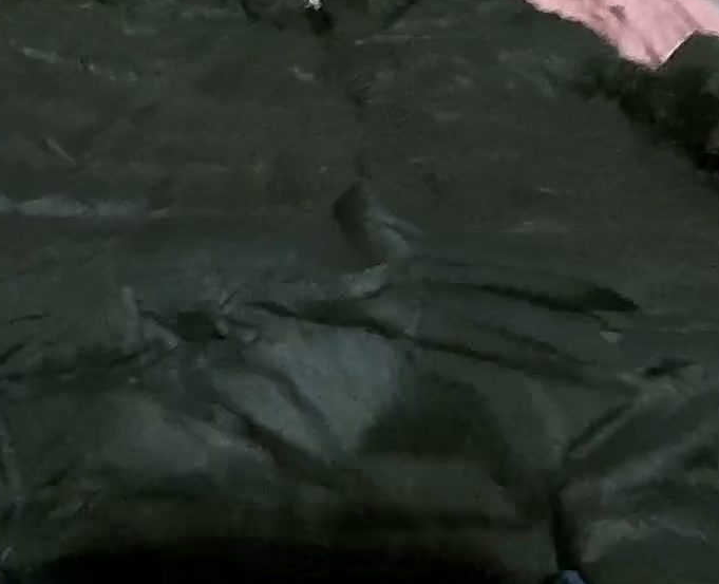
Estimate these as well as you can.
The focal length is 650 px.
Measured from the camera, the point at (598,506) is 14 cm away.
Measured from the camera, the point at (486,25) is 45 cm away.
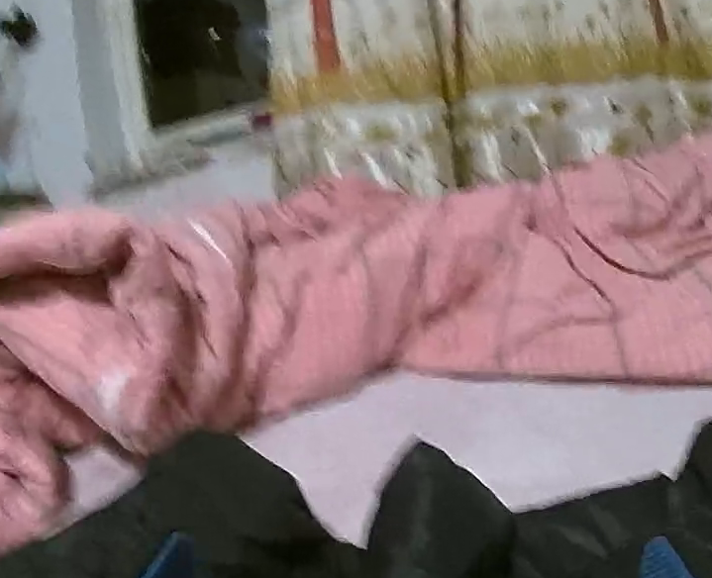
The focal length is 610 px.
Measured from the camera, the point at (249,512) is 30 cm away.
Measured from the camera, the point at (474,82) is 117 cm away.
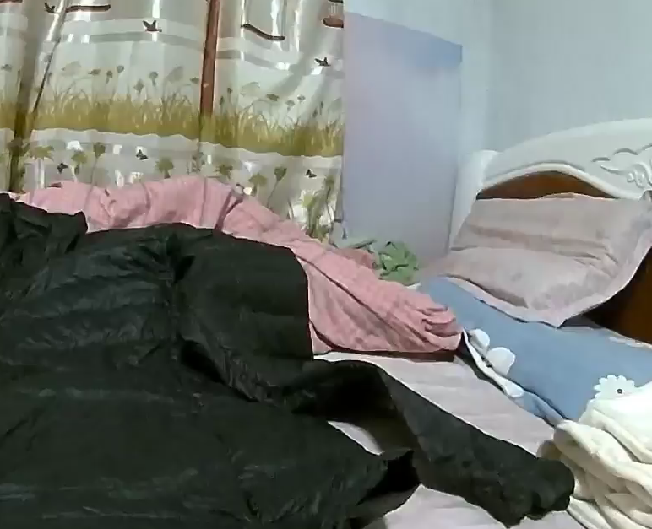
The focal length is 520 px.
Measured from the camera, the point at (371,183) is 149 cm away.
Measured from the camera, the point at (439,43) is 152 cm away.
